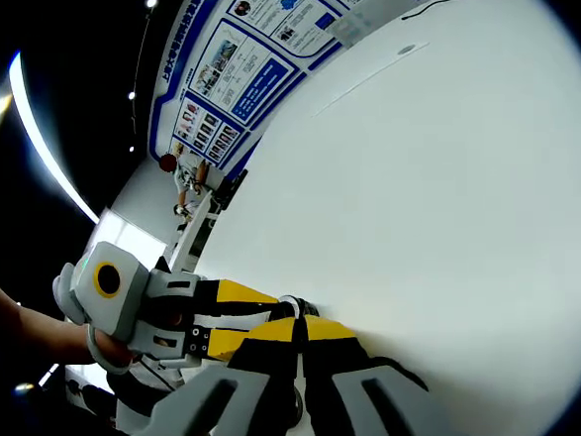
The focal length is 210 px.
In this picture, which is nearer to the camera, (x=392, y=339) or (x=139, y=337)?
(x=392, y=339)

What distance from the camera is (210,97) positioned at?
234.2 cm

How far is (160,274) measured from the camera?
16.5 centimetres

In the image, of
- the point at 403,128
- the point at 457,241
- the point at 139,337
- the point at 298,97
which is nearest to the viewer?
the point at 457,241

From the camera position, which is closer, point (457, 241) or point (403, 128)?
point (457, 241)

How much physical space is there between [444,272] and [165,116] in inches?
152.44

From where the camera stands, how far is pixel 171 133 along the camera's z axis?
3106mm

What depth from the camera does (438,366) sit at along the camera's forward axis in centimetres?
5.8

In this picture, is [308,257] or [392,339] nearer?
[392,339]

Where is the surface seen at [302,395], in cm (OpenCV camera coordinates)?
(0.6, 11.9, 10.3)

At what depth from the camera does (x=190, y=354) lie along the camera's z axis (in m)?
0.115

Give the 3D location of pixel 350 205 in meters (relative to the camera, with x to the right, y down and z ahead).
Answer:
(0.051, -0.011, 0.173)

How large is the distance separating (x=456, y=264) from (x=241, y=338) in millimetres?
133

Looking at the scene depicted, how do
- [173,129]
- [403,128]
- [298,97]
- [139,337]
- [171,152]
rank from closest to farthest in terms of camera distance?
[139,337] → [403,128] → [298,97] → [173,129] → [171,152]

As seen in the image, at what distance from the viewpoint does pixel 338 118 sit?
306mm

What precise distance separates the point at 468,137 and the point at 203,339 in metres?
0.236

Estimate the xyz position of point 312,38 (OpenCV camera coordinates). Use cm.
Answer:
(18.2, -171.6, 145.0)

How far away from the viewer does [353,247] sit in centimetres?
14.6

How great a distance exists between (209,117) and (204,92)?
43.5cm

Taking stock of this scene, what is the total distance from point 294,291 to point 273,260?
0.064 meters

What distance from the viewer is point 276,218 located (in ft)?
0.934

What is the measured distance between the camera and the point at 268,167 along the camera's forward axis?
1.543 ft

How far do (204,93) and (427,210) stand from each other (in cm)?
301.0
